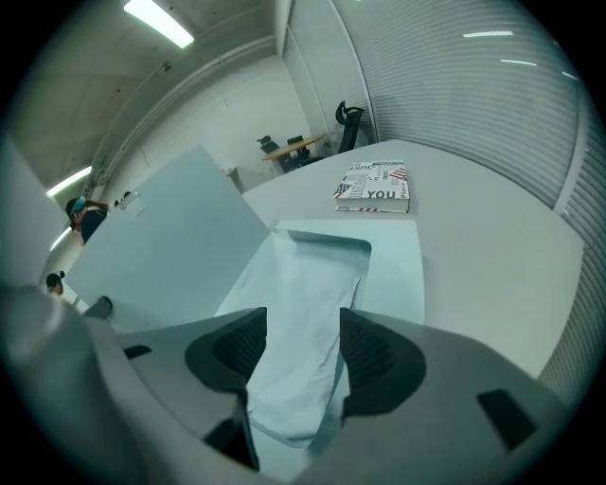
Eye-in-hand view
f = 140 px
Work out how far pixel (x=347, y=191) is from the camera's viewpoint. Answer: 329 millimetres
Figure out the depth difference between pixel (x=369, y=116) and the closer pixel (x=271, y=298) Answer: 558 millimetres
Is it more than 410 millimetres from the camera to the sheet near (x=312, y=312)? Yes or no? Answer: no
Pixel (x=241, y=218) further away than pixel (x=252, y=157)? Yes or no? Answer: no
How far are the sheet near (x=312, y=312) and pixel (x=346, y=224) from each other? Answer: 136 millimetres
